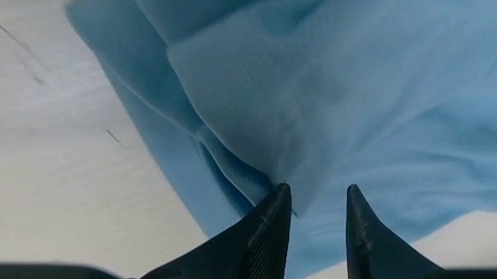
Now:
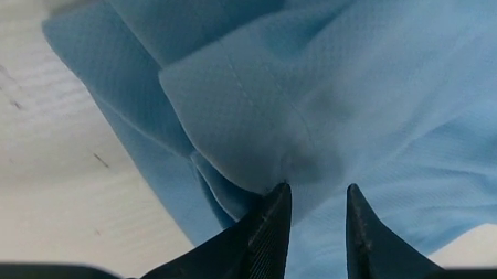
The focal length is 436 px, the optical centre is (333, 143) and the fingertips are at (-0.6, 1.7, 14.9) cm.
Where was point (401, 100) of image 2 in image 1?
[387, 84]
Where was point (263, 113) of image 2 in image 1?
[261, 90]
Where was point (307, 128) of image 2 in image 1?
[300, 107]
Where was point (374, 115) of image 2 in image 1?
[362, 97]
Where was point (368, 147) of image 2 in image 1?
[357, 129]
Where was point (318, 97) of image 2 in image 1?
[309, 78]
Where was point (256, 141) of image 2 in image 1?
[256, 117]
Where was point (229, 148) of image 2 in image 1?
[232, 121]
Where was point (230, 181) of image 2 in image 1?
[234, 154]
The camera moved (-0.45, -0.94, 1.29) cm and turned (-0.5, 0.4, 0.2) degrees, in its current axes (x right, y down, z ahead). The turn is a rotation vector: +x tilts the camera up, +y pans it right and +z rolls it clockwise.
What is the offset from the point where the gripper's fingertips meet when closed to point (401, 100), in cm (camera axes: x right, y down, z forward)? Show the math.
Match in image 1: (387, 84)
Lens distortion: small
Without the rotation = (387, 84) rotated by (0.5, -0.4, -0.2) degrees = (384, 80)
Shift in y = 80 − 100 = -20 px
Pixels from centre = 80 − 143 = -63 px
Depth = (focal length × move down − pixels from centre × move ahead) ÷ shift = (436 × (-0.94) − (-63) × 1.29) ÷ (-20) = (-409.84 − (-81.27)) ÷ (-20) = -328.57 ÷ (-20) = 16.4 cm
Right of the camera = (x − centre x) × depth ÷ focal length = (401 − 333) × 16.4 ÷ 436 = 2.6 cm
Down from the camera = (y − centre y) × depth ÷ focal length = (100 − 143) × 16.4 ÷ 436 = -1.6 cm
Offset = (right, down, depth) − fingertips = (2.6, -1.6, 16.4) − (-0.6, 1.7, 14.9) = (3.2, -3.3, 1.5) cm
If I closed now, would that point be between the fingertips? no
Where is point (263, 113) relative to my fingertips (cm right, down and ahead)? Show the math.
Match in image 1: (261, 90)
Lens distortion: small
Without the rotation = (261, 90) rotated by (0.5, -0.4, -0.2) degrees = (258, 86)
Shift in y = 86 − 113 = -27 px
Pixels from centre = 86 − 143 = -57 px
Depth = (focal length × move down − pixels from centre × move ahead) ÷ shift = (436 × (-0.94) − (-57) × 1.29) ÷ (-27) = (-409.84 − (-73.53)) ÷ (-27) = -336.31 ÷ (-27) = 12.5 cm
Right of the camera = (x − centre x) × depth ÷ focal length = (263 − 333) × 12.5 ÷ 436 = -2.0 cm
Down from the camera = (y − centre y) × depth ÷ focal length = (113 − 143) × 12.5 ÷ 436 = -0.9 cm
Offset = (right, down, depth) − fingertips = (-2.0, -0.9, 12.5) − (-0.6, 1.7, 14.9) = (-1.4, -2.6, -2.4) cm
If I closed now, would that point be between the fingertips? no
